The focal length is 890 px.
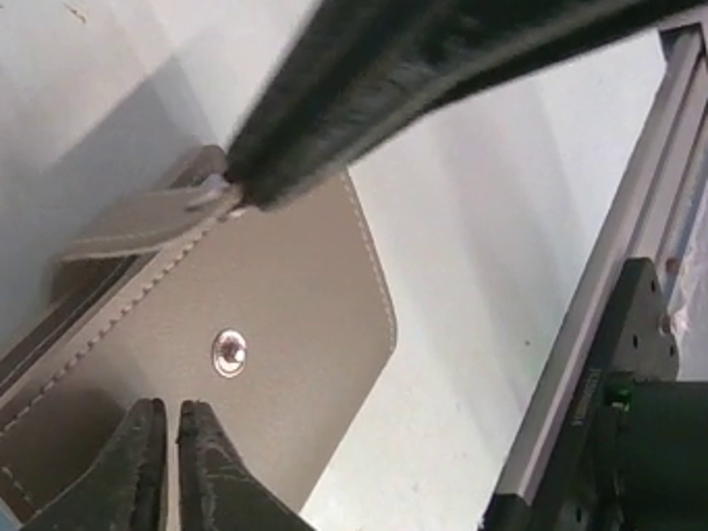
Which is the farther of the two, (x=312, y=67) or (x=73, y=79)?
(x=73, y=79)

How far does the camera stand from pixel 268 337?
0.584 feet

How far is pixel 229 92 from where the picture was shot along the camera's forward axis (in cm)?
21.4

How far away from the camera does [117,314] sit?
0.145m

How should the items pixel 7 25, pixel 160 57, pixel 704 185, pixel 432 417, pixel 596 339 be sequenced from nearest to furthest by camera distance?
1. pixel 7 25
2. pixel 160 57
3. pixel 432 417
4. pixel 596 339
5. pixel 704 185

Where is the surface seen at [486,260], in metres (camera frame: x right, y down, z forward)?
(0.045, -0.001, 0.329)

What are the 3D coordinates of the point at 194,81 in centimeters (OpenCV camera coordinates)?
(-3.7, -4.2, 20.3)

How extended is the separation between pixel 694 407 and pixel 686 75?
0.266 meters

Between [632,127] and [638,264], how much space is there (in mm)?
78

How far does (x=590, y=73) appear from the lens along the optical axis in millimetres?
435

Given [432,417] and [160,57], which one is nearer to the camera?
[160,57]

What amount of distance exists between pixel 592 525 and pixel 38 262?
269mm

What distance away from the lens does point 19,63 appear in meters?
0.161

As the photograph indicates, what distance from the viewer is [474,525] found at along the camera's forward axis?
306 millimetres

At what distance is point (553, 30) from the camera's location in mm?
94

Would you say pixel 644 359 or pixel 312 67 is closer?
pixel 312 67

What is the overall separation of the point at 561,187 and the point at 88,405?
289mm

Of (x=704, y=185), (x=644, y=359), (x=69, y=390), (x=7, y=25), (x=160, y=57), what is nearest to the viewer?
(x=69, y=390)

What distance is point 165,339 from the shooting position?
0.153 metres

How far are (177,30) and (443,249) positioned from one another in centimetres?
13.1

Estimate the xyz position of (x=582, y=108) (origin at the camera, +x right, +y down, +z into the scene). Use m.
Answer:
(0.097, -0.068, 0.421)

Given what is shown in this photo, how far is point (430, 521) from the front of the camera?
281 millimetres

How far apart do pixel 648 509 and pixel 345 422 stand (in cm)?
20.8
